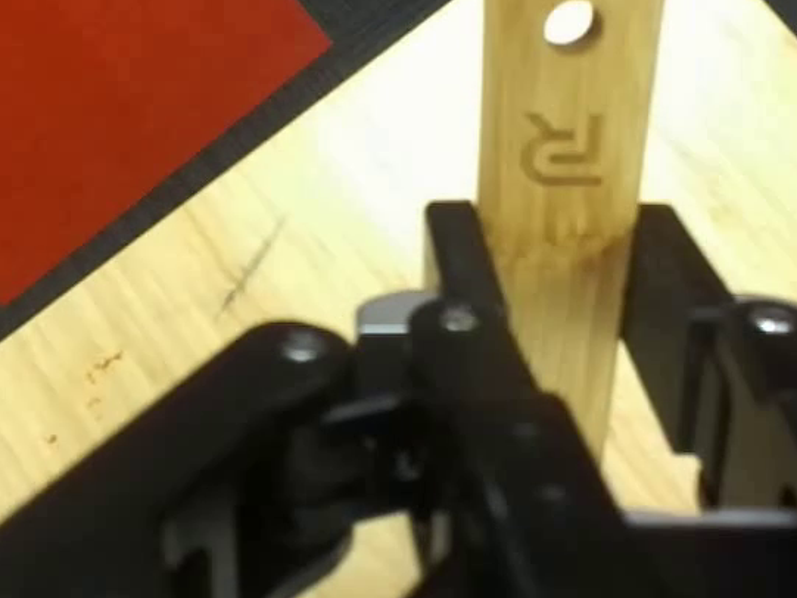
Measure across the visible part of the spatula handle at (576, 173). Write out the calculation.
Actual size ~ 2.4 cm
Opposite edges: (477, 161), (641, 181)
Size in the image = sqrt((641 - 477)**2 + (181 - 161)**2) = 165 px
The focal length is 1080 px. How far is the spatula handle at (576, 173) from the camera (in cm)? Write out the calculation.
Distance from the camera = focal length * actual size / size in the image = 1080 * 2.4 / 165 = 15.7 cm
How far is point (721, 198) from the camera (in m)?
0.371
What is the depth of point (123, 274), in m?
0.395
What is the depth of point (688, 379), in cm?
13.8
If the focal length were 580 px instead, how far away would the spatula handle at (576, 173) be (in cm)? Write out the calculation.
Distance from the camera = focal length * actual size / size in the image = 580 * 2.4 / 165 = 8.4 cm
